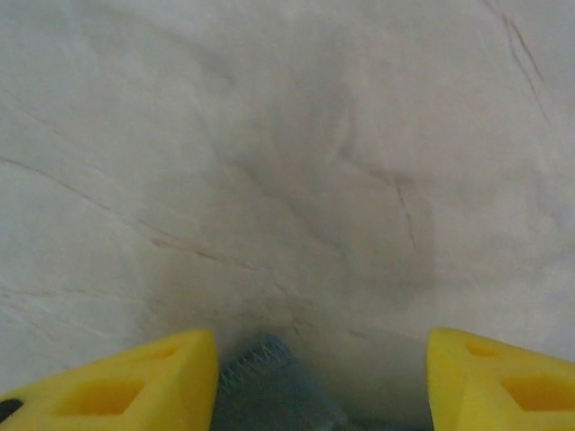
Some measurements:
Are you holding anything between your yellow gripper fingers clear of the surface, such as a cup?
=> No, there is no cup or other object held up between your fingers.
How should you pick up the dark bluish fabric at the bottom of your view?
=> Lower your open fingers over a raised fold or edge of the fabric, pinch it gently, and lift slowly.
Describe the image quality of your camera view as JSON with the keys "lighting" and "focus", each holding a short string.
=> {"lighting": "dim, with soft shadows", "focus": "slightly soft and grainy"}
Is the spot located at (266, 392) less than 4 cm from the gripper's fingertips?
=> yes
